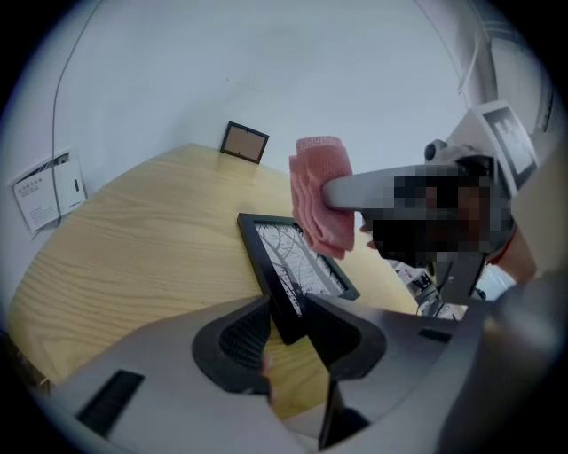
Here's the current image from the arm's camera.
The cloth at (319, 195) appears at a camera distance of 11 centimeters.
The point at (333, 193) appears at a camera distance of 10 centimeters.
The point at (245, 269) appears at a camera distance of 13 centimeters.
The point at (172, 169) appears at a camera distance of 20 centimeters.
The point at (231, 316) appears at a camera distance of 6 centimeters.
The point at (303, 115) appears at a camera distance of 40 centimeters.
